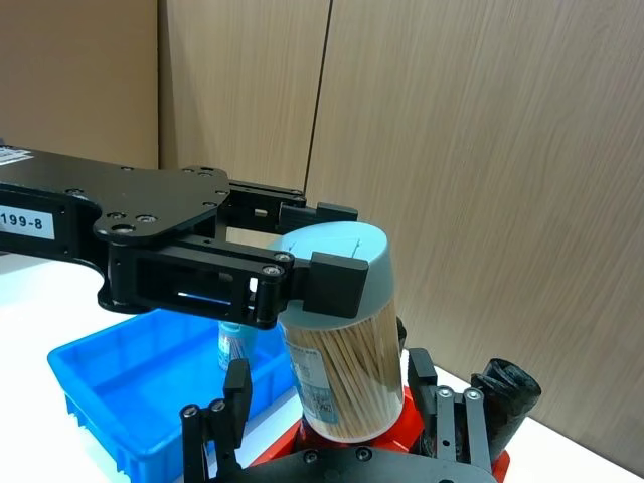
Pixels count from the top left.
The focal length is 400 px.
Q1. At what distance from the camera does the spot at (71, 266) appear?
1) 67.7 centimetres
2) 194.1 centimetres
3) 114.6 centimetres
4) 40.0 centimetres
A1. 1

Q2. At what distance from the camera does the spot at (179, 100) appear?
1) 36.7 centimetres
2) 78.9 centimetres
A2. 2

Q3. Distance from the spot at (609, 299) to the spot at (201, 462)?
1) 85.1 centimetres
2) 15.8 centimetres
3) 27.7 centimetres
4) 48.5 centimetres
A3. 4

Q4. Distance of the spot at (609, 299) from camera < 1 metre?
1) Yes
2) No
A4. 1

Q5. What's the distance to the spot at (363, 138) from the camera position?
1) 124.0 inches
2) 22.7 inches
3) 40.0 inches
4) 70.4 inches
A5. 2

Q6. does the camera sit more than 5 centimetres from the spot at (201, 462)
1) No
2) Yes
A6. 2

